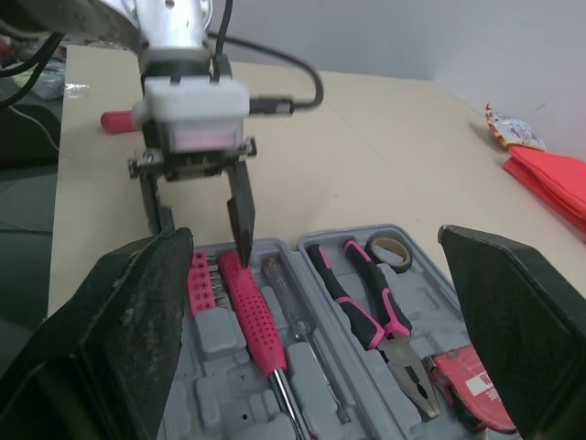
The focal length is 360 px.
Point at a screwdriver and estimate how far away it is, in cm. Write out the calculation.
Location: (259, 329)
Edge pixels: (250, 352), (281, 341)
Size in pixels = √((281 - 250)² + (352 - 341)²) = 33 px
Real size ≈ 2.1 cm
Depth = focal length · real size / size in pixels = 360 · 2.1 / 33 = 22.9 cm
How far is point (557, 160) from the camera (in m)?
0.59
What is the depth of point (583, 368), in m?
0.05
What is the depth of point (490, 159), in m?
0.61
